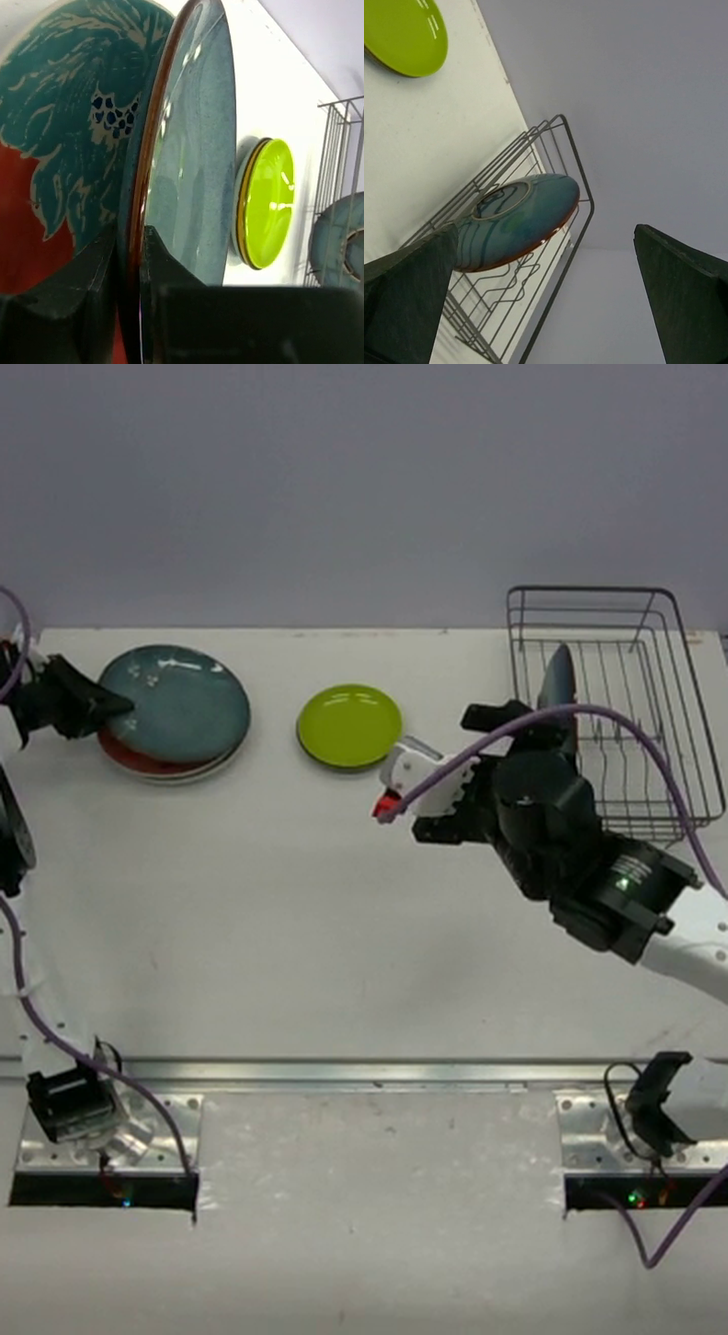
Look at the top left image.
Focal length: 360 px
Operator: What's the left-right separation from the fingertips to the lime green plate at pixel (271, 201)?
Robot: right: 162 mm
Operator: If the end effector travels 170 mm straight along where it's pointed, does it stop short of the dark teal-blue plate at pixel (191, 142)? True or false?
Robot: false
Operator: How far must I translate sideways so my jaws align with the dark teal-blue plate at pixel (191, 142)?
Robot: right: 36 mm
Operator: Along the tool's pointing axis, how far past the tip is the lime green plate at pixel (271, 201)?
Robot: about 185 mm
